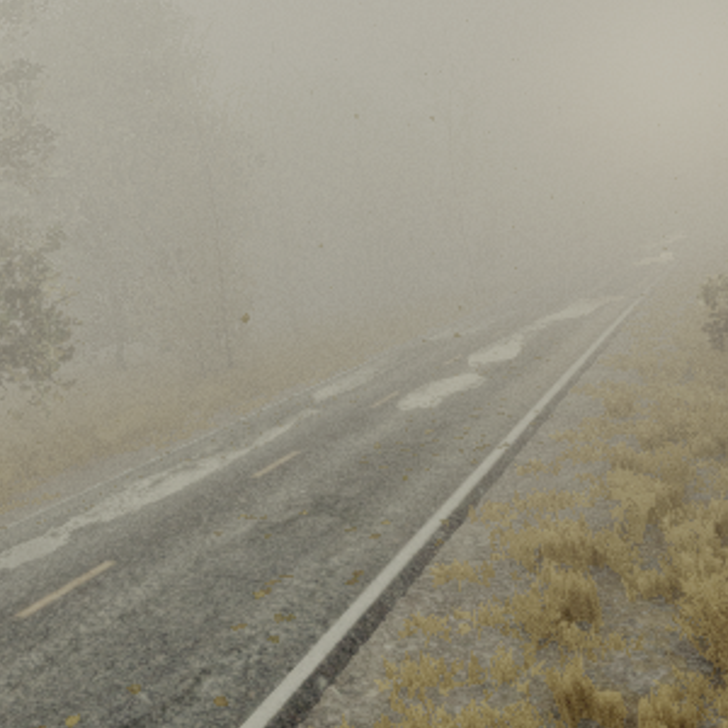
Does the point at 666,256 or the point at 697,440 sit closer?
the point at 697,440

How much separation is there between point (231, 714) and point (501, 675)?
86.9 inches

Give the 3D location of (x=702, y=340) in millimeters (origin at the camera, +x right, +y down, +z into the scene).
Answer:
(7638, -756, 19208)

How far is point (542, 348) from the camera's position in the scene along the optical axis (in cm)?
2282

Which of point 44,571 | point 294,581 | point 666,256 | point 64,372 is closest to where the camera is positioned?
point 294,581

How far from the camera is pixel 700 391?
1489 centimetres

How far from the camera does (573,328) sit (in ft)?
85.3

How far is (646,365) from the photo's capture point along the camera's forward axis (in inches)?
716

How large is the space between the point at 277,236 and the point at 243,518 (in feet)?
102

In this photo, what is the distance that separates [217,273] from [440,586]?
19.7 m

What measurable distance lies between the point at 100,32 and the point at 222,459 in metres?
21.6

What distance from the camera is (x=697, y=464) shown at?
37.0 feet

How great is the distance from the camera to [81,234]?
98.3 ft

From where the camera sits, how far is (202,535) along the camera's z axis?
428 inches

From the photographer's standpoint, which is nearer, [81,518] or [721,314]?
[81,518]

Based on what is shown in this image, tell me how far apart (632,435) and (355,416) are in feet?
18.5

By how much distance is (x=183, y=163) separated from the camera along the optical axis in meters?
27.7

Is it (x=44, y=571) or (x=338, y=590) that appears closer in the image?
(x=338, y=590)

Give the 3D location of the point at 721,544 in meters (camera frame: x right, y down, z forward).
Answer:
(3.68, 1.76, 9.26)

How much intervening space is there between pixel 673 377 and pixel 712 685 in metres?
11.6

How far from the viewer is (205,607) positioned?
867 cm

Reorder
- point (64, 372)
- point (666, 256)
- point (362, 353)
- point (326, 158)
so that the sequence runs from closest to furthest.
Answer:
point (362, 353) < point (64, 372) < point (666, 256) < point (326, 158)
